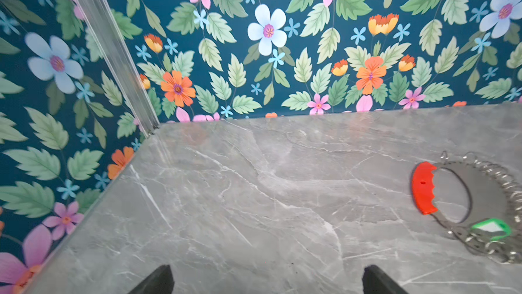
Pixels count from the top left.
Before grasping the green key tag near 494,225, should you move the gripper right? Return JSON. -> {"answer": true}
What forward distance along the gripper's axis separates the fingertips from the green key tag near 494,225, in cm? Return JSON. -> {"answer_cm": 13}
